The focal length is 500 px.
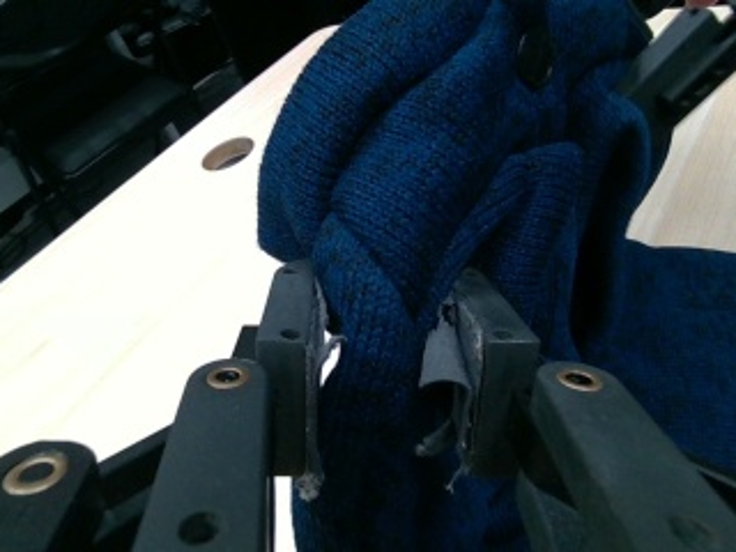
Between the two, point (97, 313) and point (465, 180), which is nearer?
point (465, 180)

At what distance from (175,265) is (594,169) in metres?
0.29

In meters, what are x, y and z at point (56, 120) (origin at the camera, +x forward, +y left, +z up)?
(1.158, 0.758, 0.378)

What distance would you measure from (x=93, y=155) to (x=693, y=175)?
123.0cm

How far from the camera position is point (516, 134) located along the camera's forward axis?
0.326 feet

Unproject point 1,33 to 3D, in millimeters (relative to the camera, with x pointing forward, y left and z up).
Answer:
(843, 657, 435)

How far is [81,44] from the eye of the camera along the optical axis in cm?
104.7

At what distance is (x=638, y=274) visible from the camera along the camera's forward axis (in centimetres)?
23.3

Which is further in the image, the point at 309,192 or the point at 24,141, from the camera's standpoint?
the point at 24,141

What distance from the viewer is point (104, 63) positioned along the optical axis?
1227mm

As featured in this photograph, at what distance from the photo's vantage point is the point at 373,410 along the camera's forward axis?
0.09 metres

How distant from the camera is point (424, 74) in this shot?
0.326ft

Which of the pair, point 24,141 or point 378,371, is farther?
point 24,141

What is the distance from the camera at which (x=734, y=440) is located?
184mm

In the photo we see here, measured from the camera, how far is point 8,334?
1.113 ft

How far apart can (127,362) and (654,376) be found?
269 millimetres

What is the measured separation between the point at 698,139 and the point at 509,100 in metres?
0.25

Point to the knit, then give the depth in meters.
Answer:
[445,150], 0.097 meters
